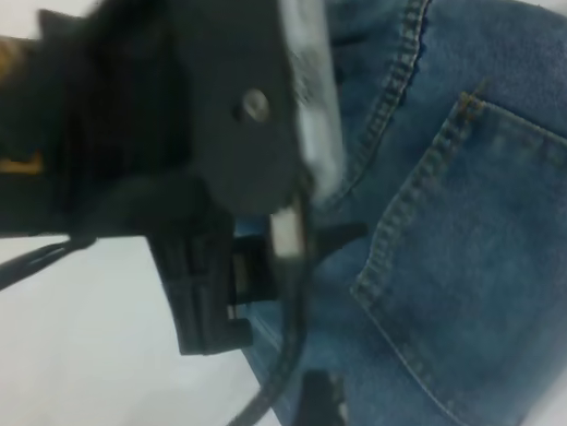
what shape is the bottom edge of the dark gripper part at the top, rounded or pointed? rounded
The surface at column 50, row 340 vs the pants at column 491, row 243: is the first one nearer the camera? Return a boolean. false
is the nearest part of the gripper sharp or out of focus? out of focus, blurry
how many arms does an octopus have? eight
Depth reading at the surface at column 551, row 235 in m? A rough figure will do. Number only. 0.27
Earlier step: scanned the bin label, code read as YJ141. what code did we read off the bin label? YJ141
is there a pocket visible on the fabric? yes, one pocket
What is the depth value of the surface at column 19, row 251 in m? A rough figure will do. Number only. 0.66
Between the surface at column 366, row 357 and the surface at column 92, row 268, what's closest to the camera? surface at column 366, row 357
